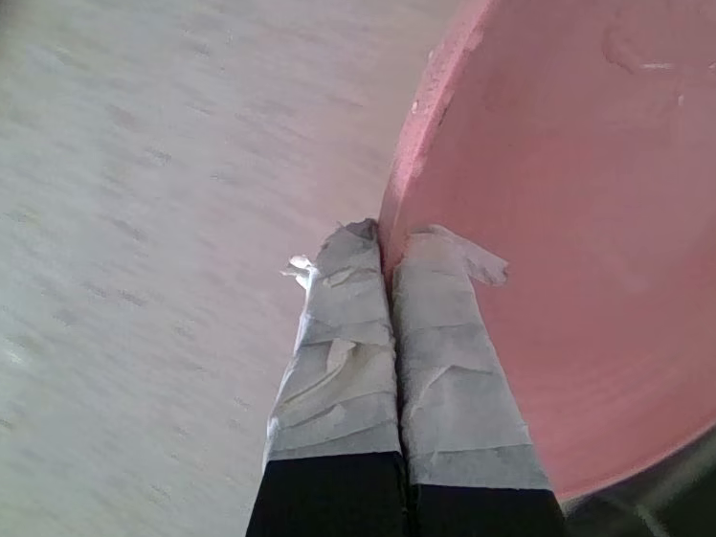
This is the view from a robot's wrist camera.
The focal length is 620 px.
Tell me how far into the scene the point at column 356, row 81 sits, measured from the camera. Give it in cm. Digits only.

16.7

What's the depth of the point at column 120, row 285 in this frame in cm? Digits only.

18.7

Which one is farther, camera-wise: the point at column 29, row 299 or the point at column 51, row 500?

point at column 51, row 500

The point at column 59, row 51 is how far from the camera in cm? Digits only.

15.1

What's the depth to the point at column 260, row 347 in cm? Digits only.

21.5

Camera distance of the point at column 174, row 325 in cm? Digits only.

20.1

